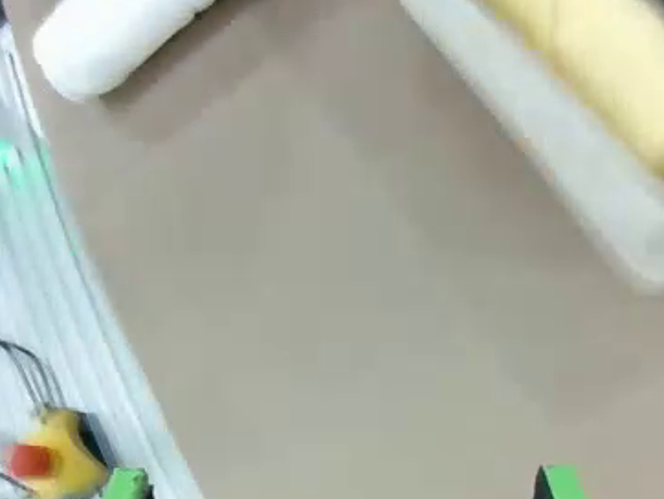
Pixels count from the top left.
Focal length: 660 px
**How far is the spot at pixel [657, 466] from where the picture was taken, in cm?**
roughly 31.9 centimeters

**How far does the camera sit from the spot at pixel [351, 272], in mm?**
roughly 418 millimeters

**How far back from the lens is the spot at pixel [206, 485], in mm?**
roughly 428 millimeters

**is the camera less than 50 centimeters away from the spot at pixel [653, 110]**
yep

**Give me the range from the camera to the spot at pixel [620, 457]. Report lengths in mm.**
roughly 328 millimeters

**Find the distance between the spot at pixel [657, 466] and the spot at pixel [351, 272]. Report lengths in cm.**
roughly 21.8 centimeters

